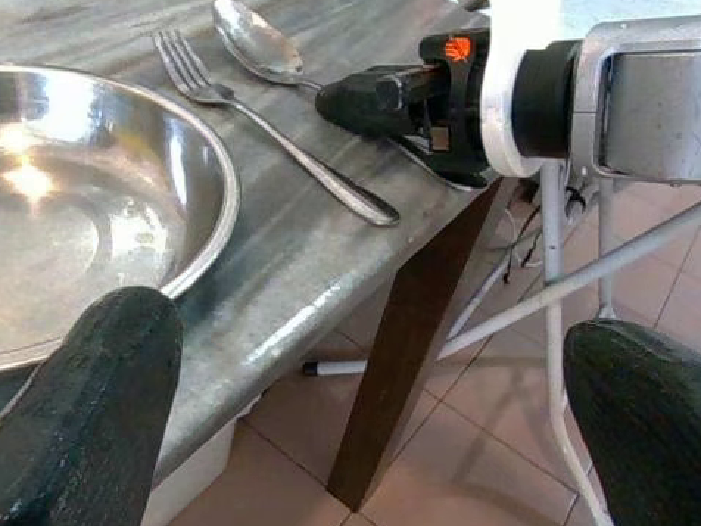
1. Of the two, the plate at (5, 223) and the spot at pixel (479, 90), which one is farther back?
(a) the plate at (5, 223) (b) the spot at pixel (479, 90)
(b)
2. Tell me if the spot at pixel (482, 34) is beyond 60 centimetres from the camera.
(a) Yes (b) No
(b)
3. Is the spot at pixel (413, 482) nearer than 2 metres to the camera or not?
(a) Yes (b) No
(a)
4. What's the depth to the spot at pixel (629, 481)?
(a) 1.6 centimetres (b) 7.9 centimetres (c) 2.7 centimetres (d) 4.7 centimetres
(b)
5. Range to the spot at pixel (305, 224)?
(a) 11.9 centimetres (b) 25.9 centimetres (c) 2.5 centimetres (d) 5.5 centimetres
(b)
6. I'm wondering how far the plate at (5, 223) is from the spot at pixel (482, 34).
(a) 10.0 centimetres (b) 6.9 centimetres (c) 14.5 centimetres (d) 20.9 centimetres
(d)
